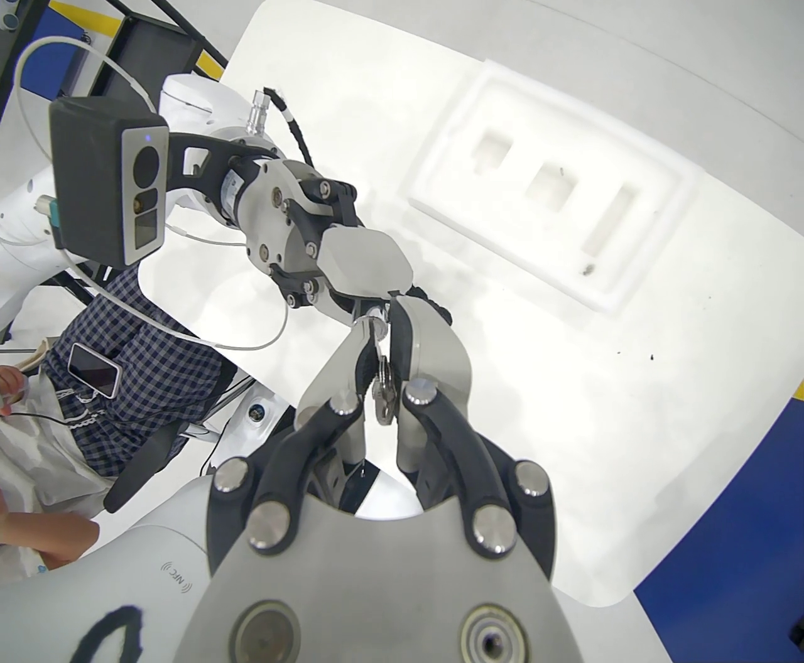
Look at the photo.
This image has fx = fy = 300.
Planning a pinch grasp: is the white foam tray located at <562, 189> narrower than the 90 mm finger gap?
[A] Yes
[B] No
B

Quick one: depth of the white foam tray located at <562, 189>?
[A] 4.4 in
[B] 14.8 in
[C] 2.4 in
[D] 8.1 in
B

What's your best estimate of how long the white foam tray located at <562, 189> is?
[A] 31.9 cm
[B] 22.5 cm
A

